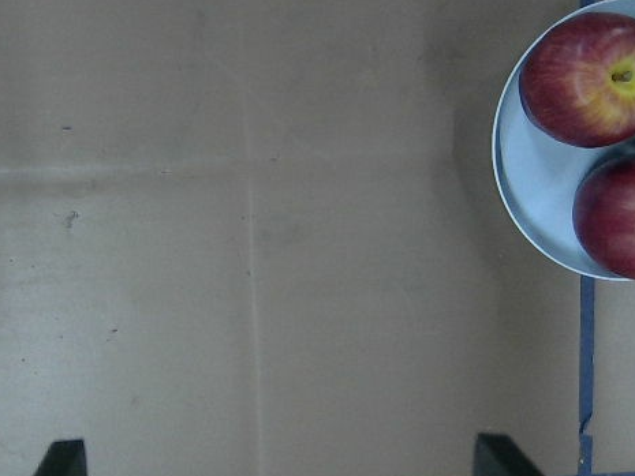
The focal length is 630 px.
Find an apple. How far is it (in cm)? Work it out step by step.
Location: (591, 77)
Endpoints: (591, 12), (591, 146)
Size in the image = 146 − 12 = 134 px
True size ≈ 7.7 cm
Distance from the camera = focal length × true size ÷ size in the image = 630 × 7.7 ÷ 134 = 36.2 cm
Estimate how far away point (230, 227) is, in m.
0.428
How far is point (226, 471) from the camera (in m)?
0.444
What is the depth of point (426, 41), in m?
0.418
